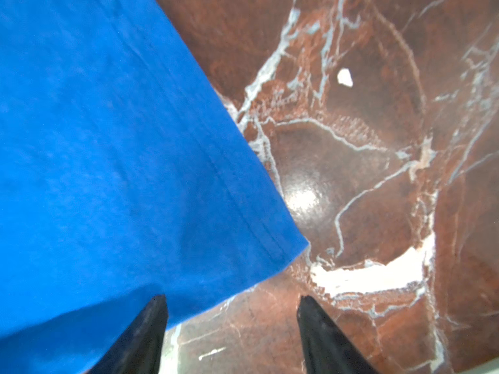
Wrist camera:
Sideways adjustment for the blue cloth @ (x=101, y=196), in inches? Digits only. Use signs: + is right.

-2.3

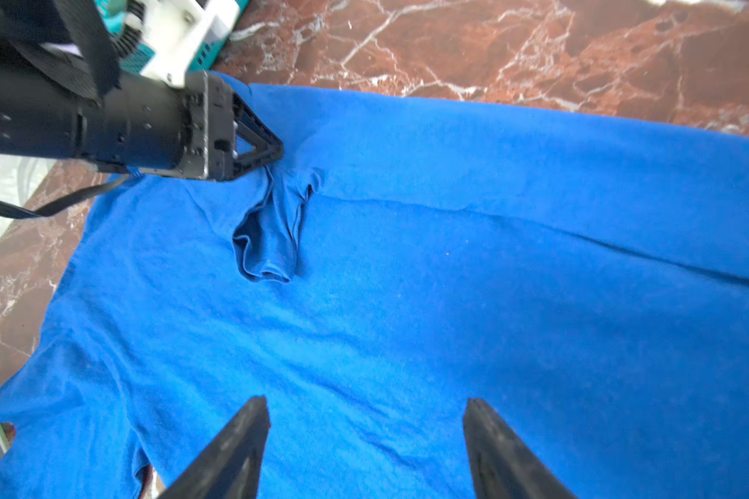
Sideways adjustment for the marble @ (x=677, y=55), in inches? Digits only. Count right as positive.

+9.2

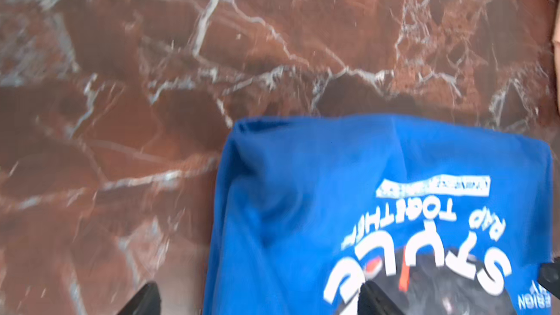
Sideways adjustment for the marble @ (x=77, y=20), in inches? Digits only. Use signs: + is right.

-4.0

